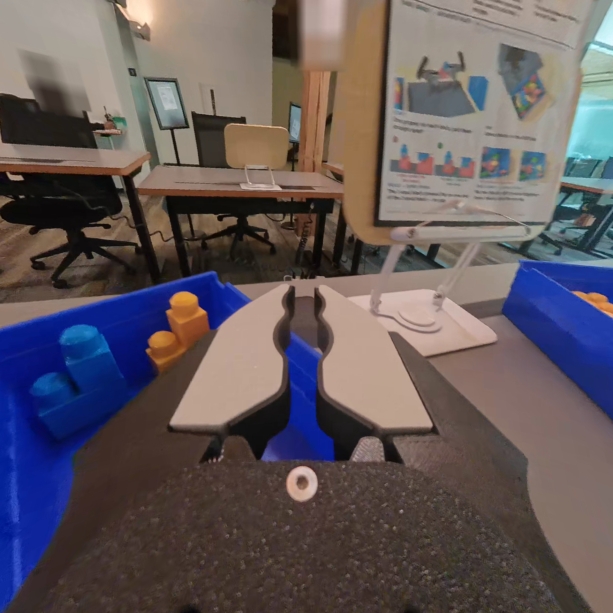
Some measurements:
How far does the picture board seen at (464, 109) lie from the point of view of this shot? 30.2 cm.
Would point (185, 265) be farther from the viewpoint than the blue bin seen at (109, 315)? Yes.
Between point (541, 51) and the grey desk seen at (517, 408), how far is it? 43.4 cm.
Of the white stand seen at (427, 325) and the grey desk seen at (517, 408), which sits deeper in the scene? The white stand.
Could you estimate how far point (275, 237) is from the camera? 272.1 cm.
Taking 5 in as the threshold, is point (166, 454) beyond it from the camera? No.
